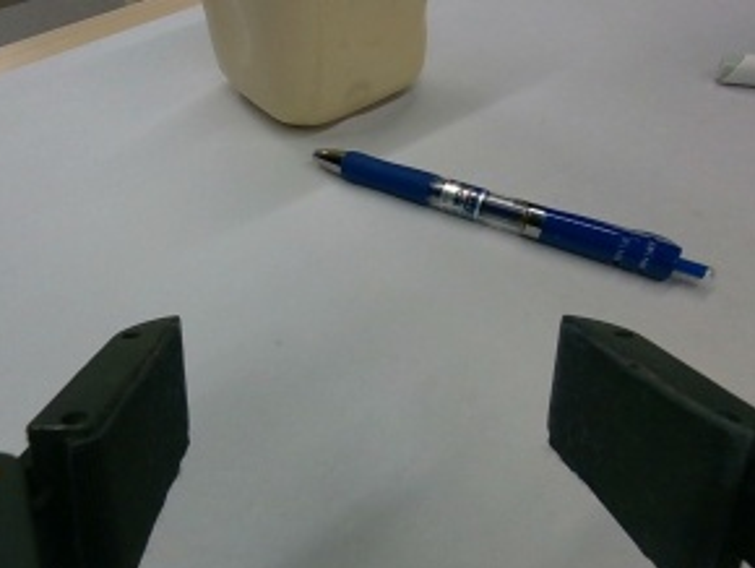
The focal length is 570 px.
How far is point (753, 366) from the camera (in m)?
0.165
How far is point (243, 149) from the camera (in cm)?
25.6
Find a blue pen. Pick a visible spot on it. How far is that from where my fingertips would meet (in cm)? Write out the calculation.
Where the fingertips would meet: at (369, 350), depth ~ 11.4 cm
Blue pen: at (501, 209), depth ~ 20.4 cm
Forward = object depth - fingertip depth = 20.4 - 11.4 = 9.0 cm
Right of the fingertips ~ 5.5 cm
Down from the fingertips ~ -4.5 cm
Distance = sqrt(forward**2 + right**2 + down**2) = sqrt(9.0**2 + 5.5**2 + (-4.5)**2) = 11.5 cm
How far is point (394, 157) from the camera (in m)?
0.244
